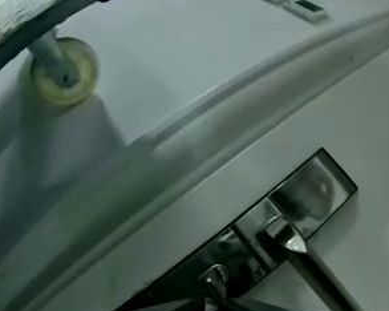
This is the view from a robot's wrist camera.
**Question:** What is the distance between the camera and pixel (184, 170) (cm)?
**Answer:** I'd say 24.7 cm.

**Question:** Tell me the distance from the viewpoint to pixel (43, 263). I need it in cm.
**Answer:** That's 21.8 cm.

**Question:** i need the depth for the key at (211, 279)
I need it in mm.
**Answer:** Approximately 171 mm.

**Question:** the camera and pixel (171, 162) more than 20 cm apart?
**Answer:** Yes.

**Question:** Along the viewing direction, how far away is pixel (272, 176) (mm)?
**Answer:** Its depth is about 219 mm.

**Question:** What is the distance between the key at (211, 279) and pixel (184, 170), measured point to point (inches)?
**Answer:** My estimate is 5.1 in.

